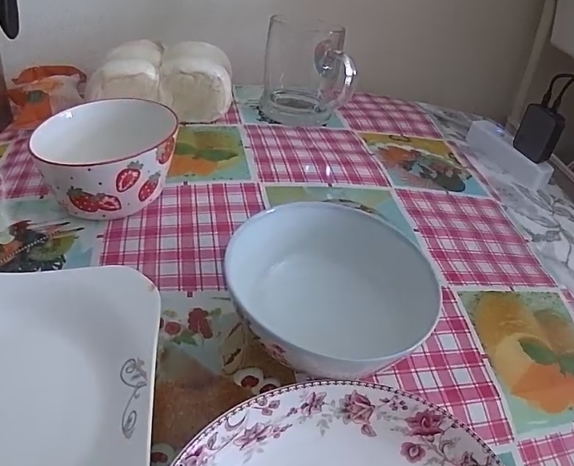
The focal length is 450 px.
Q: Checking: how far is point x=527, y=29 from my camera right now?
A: 600 mm from the camera.
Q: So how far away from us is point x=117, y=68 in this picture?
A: It's about 399 mm away.
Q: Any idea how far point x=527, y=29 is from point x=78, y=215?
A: 704 mm
